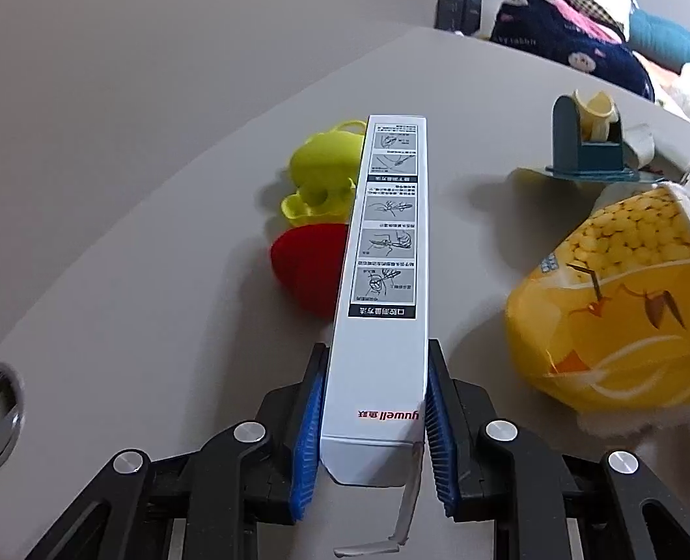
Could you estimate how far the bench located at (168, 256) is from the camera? Approximately 20.7 cm
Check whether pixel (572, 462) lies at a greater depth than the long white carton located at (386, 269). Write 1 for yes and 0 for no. 0
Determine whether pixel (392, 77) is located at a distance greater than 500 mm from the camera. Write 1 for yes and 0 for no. 0
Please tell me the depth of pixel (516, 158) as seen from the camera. Approximately 25.3 cm
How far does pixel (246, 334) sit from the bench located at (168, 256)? Approximately 7.2 cm
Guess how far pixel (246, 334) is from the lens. Approximately 17.6 cm
